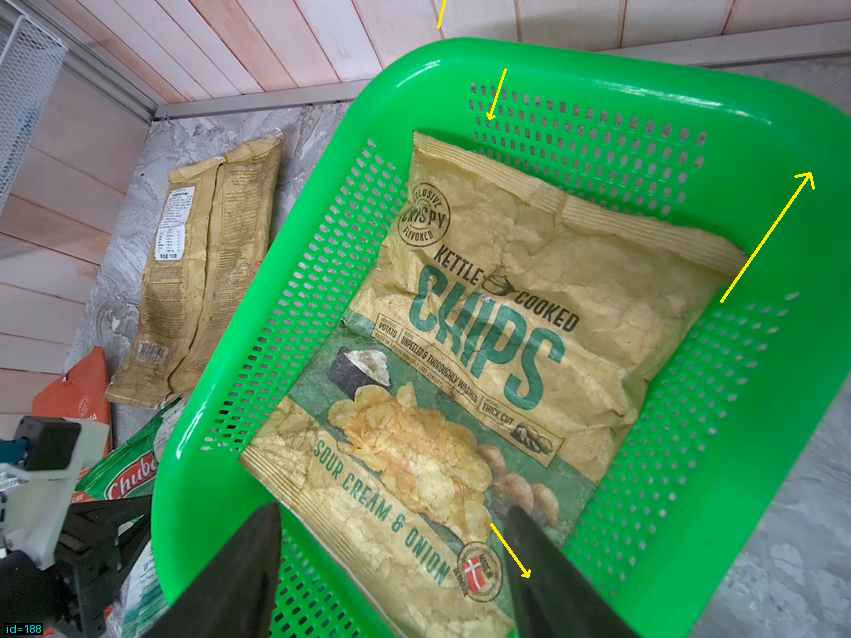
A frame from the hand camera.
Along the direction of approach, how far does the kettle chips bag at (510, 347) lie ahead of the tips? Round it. Approx. 14 centimeters
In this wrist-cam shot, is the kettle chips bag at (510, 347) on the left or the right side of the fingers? Right
